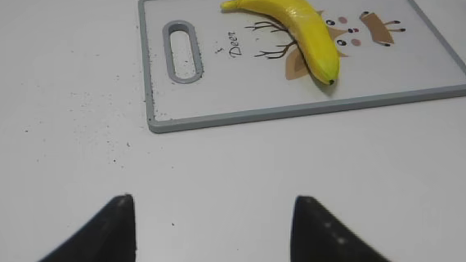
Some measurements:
Input: Determine how far the end effector tips are from the cutting board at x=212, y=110.
Output: roughly 30.5 cm
